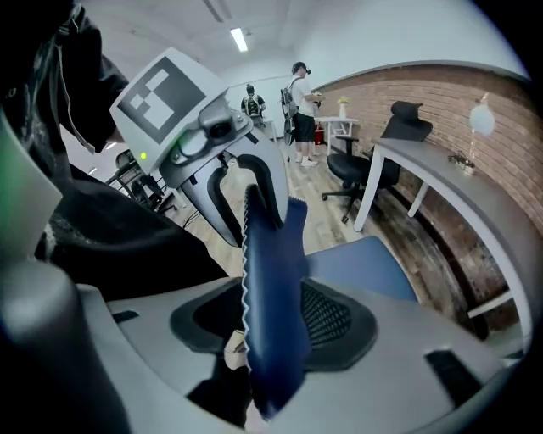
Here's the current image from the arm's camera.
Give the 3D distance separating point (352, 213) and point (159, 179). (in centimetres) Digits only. 329
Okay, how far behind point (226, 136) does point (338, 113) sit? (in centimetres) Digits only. 177
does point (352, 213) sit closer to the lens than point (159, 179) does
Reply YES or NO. YES
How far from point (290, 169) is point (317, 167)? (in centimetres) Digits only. 46
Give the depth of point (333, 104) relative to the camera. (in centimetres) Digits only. 190
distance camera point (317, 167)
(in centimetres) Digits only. 198
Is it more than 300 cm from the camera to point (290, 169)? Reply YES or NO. NO
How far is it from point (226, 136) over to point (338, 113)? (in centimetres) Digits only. 288
